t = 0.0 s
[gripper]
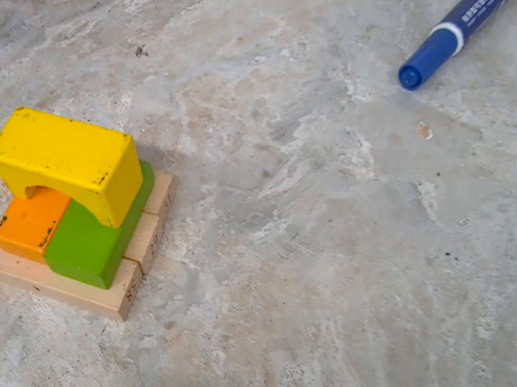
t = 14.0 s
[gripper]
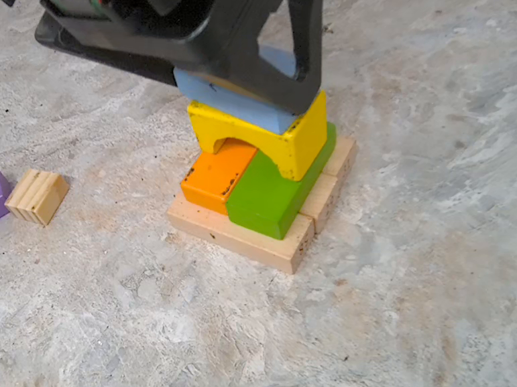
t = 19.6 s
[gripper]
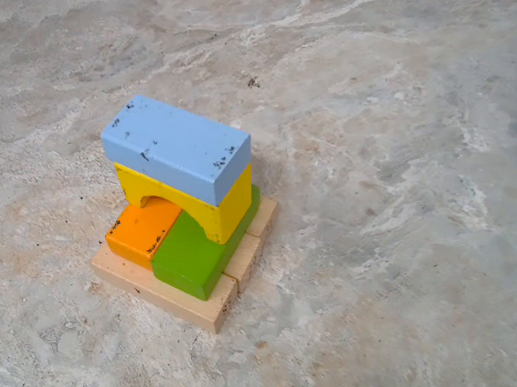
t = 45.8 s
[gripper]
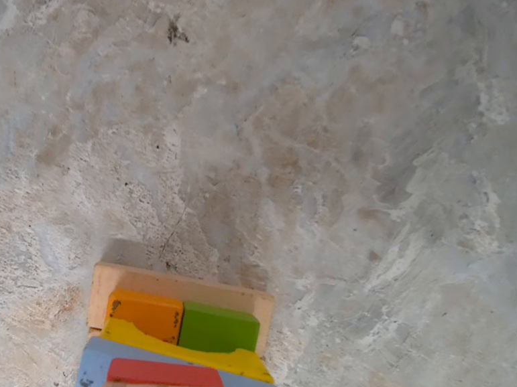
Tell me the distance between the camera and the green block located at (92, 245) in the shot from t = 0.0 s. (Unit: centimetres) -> 18.9 centimeters
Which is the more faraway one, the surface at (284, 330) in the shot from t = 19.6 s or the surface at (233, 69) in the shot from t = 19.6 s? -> The surface at (233, 69) in the shot from t = 19.6 s
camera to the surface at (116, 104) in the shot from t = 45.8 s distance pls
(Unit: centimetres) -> 19.0 centimeters
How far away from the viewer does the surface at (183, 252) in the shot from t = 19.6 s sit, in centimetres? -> 21.1 centimeters
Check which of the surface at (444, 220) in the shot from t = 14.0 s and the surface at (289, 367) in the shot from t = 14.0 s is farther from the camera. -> The surface at (444, 220) in the shot from t = 14.0 s
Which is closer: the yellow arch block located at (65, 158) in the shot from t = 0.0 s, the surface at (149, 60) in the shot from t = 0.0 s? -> The yellow arch block located at (65, 158) in the shot from t = 0.0 s
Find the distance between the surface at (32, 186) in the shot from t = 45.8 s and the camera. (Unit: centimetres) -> 18.1 centimeters
